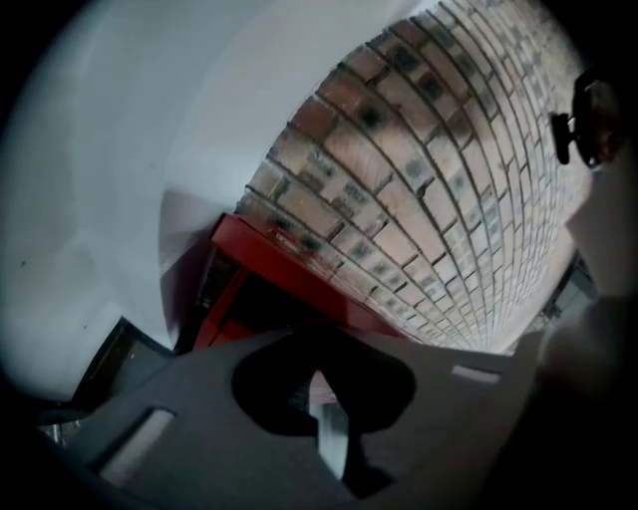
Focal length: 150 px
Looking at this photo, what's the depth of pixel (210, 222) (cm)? Approximately 20.4cm.
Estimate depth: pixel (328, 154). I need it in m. Approximately 0.208m.
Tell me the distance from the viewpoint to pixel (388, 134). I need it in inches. I'd estimate 7.3in.
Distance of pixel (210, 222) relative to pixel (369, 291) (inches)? Roughly 15.0in in a straight line.
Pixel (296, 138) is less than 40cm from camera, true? Yes.
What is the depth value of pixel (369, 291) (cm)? About 37.7cm.
